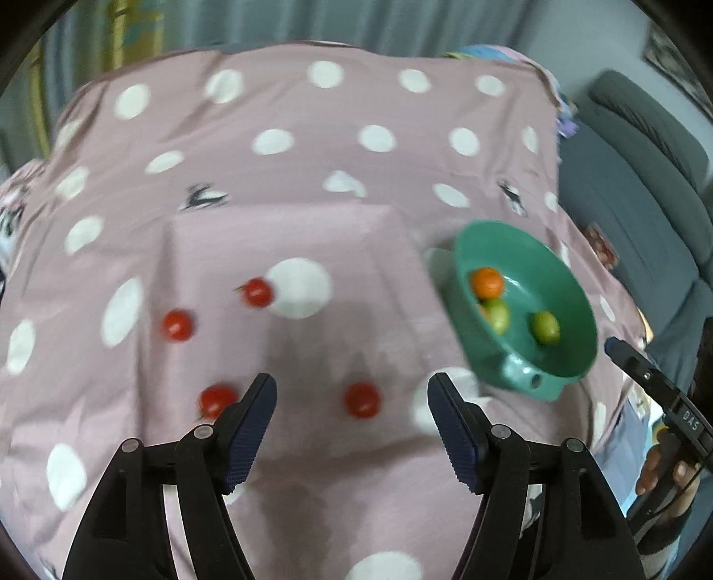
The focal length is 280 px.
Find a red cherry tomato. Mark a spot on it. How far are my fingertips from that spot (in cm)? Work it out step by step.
Where the fingertips would meet: pixel (353, 376), depth ≈ 13.1 cm
Red cherry tomato: pixel (362, 399), depth ≈ 20.1 cm
Ahead = object depth - fingertip depth = 20.1 - 13.1 = 7.0 cm
Right of the fingertips ≈ 0.7 cm
Down from the fingertips ≈ 3.8 cm
Straight-line distance = √(ahead² + right² + down²) = √(7.0² + 0.7² + 3.8²) = 8.0 cm
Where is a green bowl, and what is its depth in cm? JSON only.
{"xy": [513, 361], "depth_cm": 18.2}
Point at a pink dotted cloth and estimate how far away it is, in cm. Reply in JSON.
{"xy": [310, 167], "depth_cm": 38.9}
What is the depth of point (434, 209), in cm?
39.8
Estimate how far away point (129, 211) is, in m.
0.273
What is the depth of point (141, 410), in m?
0.151
